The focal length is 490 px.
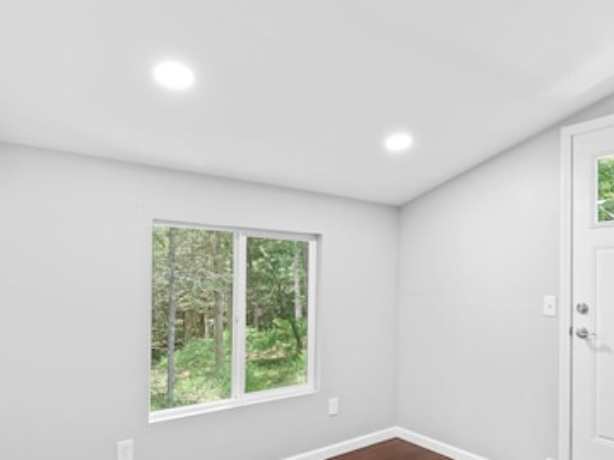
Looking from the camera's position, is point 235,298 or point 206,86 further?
point 235,298

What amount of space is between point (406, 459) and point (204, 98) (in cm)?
267

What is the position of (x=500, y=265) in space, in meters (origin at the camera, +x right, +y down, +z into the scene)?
(1.29, 0.24, 3.07)

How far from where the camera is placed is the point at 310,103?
2.39 meters

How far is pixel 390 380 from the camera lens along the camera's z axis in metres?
3.77

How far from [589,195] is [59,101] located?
2.66 metres

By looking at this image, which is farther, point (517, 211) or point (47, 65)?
point (517, 211)

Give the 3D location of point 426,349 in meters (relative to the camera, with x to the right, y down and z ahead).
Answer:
(0.92, 0.92, 3.56)

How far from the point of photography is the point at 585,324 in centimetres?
255

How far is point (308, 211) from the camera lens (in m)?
3.43

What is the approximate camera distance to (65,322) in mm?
2519

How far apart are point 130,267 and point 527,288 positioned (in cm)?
233

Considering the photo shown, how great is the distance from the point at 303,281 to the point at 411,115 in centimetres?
145

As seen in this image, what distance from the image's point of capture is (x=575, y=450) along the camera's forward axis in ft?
8.27

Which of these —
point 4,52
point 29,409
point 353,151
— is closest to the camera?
point 4,52

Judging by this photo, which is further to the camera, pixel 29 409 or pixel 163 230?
pixel 163 230

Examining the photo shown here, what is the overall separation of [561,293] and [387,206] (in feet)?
5.14

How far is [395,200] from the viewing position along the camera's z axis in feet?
12.4

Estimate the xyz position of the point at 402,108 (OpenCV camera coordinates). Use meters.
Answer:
(0.50, -0.61, 2.52)

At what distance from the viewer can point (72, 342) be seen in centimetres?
253

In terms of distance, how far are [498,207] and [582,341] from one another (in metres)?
1.00

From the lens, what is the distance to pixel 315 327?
3475mm

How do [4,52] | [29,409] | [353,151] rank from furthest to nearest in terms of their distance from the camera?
[353,151], [29,409], [4,52]
